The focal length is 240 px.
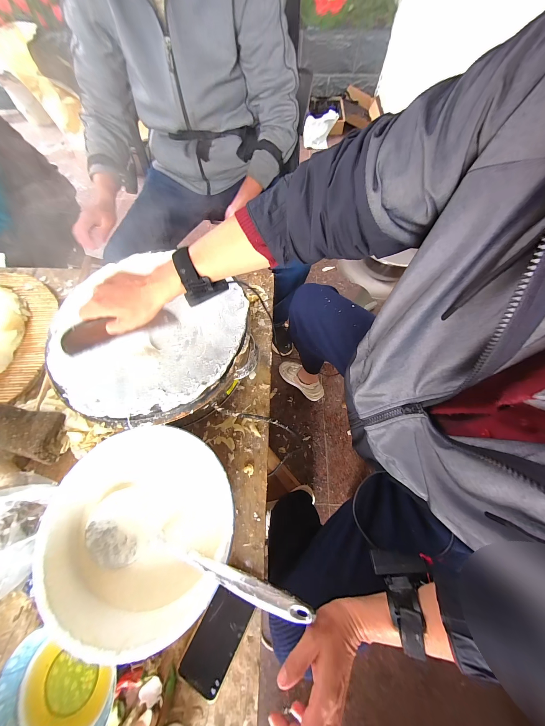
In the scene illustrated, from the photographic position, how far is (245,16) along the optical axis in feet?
1.533

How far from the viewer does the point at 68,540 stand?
0.384 m

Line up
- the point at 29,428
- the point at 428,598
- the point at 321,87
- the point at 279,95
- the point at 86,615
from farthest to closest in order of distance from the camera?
the point at 321,87
the point at 279,95
the point at 29,428
the point at 86,615
the point at 428,598

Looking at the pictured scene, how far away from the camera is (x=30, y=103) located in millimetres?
1595

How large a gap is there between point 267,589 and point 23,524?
47.8cm

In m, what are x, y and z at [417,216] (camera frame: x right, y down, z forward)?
(0.126, -0.128, 0.207)

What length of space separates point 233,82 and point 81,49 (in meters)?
0.330

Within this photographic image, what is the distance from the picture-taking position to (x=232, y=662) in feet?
1.246

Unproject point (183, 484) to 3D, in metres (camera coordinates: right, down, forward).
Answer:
(-0.161, 0.220, 0.428)

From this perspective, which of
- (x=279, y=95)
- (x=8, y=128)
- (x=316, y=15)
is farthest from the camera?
(x=316, y=15)

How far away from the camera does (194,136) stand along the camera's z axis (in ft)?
2.016

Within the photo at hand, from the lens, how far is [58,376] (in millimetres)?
416

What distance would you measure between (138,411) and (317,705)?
0.405 meters

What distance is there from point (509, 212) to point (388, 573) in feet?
1.364

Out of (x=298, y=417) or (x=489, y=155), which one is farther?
(x=298, y=417)

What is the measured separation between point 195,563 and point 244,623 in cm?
15.7

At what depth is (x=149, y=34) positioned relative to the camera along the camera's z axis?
45.8 cm

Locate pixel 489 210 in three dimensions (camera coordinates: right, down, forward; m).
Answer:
(0.141, -0.100, 0.155)

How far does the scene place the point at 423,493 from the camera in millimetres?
278

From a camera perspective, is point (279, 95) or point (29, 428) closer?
point (29, 428)

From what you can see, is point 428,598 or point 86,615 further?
point 86,615

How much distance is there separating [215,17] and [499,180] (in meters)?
0.674

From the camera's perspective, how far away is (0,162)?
2.251 feet
